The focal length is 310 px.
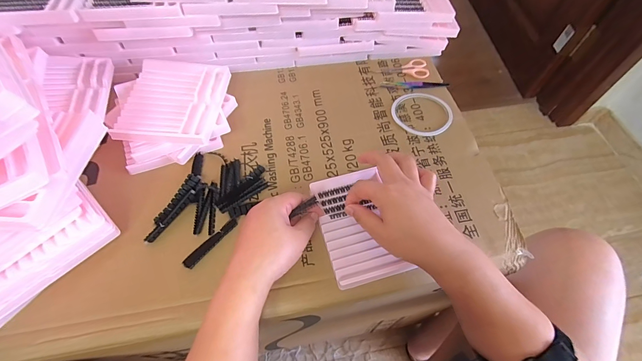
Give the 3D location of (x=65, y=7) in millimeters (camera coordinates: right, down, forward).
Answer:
(-348, -236, 427)

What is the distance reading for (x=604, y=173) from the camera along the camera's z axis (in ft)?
3.790

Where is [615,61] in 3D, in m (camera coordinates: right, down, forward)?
(0.951, -0.385, 1.011)

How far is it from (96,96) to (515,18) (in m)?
1.581

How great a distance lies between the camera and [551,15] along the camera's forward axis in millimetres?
1146

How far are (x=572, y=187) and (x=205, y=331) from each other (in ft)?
4.162

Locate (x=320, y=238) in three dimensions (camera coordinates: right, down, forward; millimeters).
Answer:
(-1, 74, 398)

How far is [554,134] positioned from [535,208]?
0.388 meters

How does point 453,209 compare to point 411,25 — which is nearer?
point 453,209

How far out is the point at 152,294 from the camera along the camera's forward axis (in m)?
0.357

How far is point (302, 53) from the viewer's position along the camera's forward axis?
1.787 ft

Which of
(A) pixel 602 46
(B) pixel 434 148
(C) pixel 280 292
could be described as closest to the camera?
(C) pixel 280 292

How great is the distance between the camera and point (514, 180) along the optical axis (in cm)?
113.5

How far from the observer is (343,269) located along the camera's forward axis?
0.375m

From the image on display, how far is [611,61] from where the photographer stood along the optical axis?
3.341 feet

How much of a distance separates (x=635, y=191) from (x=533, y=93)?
1.620 ft

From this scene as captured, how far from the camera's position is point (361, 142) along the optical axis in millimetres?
481

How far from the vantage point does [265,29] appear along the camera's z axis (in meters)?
0.501

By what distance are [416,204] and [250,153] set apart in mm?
258

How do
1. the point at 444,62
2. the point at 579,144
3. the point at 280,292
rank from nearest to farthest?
the point at 280,292 → the point at 579,144 → the point at 444,62

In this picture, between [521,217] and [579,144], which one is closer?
[521,217]

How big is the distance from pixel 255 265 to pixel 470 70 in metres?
1.420

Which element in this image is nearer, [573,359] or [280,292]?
[573,359]
